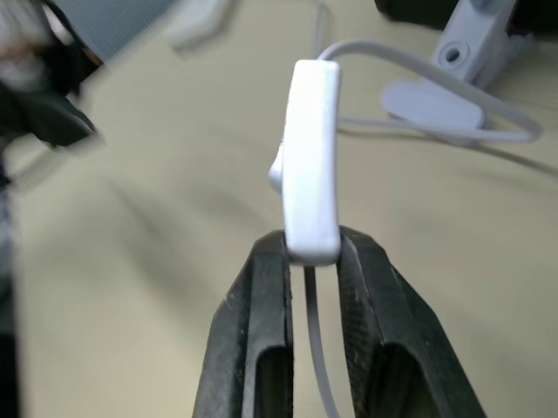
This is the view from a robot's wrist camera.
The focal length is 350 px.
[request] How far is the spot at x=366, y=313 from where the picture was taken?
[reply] 66 mm
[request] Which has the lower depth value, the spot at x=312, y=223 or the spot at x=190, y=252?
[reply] the spot at x=312, y=223
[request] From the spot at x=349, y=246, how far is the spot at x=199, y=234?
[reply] 211 mm
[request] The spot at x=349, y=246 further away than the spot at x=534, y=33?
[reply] no
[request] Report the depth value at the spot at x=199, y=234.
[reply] 277 mm
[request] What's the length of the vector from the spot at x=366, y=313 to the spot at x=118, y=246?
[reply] 301 mm
